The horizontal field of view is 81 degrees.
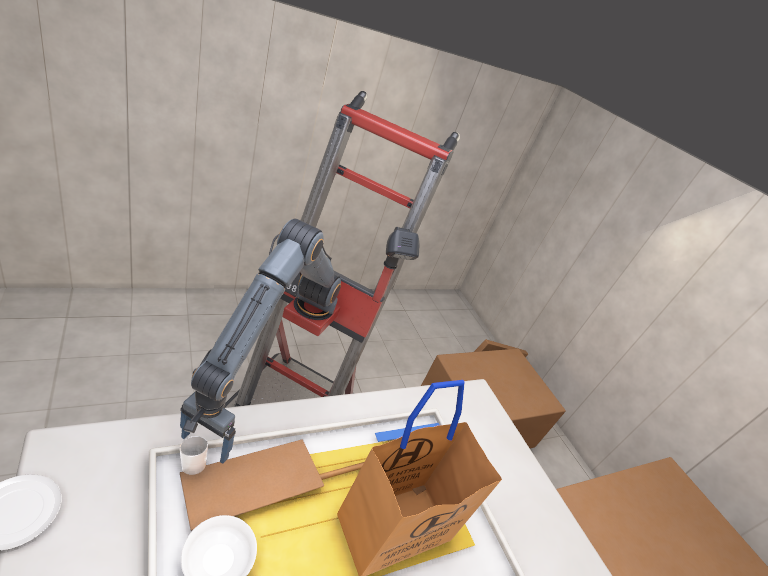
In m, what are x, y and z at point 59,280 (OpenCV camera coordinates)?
(-1.832, -0.042, 2.540)

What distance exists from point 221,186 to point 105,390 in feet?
3.937

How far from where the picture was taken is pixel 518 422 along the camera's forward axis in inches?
93.08

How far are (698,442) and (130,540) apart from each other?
7.845 feet

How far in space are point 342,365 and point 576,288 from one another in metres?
1.699

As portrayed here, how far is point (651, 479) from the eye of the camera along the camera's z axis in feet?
6.219

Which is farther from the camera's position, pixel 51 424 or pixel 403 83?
pixel 403 83

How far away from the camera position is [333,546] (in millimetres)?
1209

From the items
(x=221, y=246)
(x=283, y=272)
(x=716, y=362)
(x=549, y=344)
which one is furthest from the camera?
(x=549, y=344)

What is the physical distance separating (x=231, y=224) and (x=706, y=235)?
2.514 metres

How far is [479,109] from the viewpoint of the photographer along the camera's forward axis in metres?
2.792

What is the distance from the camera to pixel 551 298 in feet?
9.741

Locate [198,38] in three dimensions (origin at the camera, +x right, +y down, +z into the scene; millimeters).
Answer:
(-840, -1130, 2037)

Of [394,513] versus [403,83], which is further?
[403,83]

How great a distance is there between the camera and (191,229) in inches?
103.36

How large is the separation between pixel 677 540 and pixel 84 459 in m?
2.027

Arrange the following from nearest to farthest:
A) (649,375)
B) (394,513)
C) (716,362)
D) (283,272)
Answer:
(394,513) → (283,272) → (716,362) → (649,375)

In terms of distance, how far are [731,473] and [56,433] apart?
8.682 ft

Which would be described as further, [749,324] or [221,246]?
[221,246]

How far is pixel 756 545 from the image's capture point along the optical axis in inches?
77.12

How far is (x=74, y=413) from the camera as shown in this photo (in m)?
2.033

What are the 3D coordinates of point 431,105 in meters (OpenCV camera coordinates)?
(0.281, -1.079, 2.659)

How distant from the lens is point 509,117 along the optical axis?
2.909m
